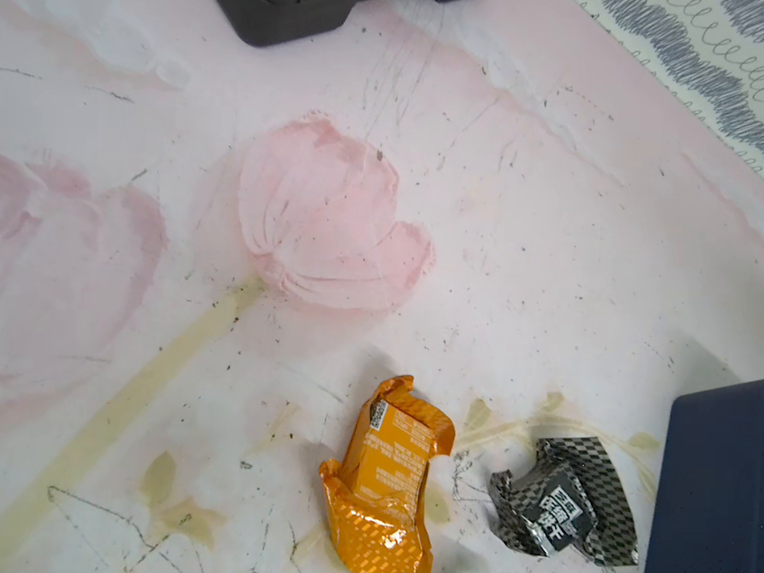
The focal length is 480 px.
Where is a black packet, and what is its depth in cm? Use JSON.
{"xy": [564, 506], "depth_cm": 23.2}
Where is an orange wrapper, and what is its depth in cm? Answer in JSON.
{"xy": [403, 430], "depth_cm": 21.3}
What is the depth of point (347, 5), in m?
0.263
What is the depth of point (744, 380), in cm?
36.1
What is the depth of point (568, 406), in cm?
28.0
